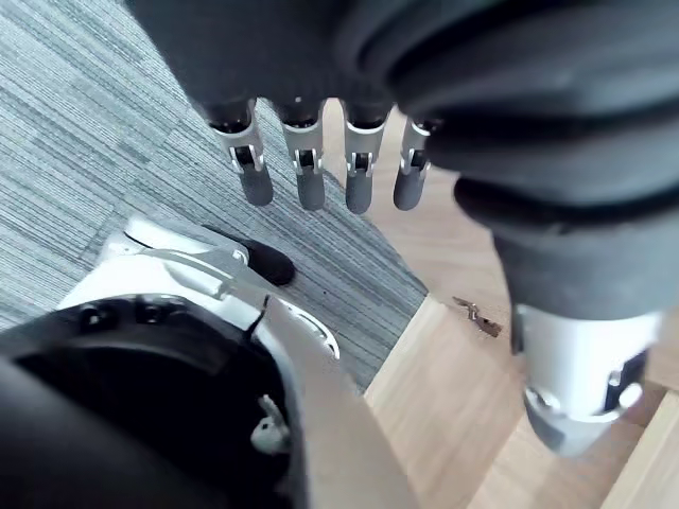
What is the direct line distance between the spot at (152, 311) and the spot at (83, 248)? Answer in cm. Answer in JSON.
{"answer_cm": 55.7}
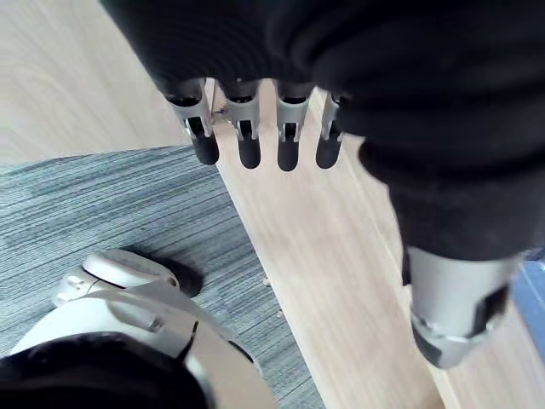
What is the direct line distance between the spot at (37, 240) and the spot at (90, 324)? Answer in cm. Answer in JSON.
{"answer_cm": 58.4}
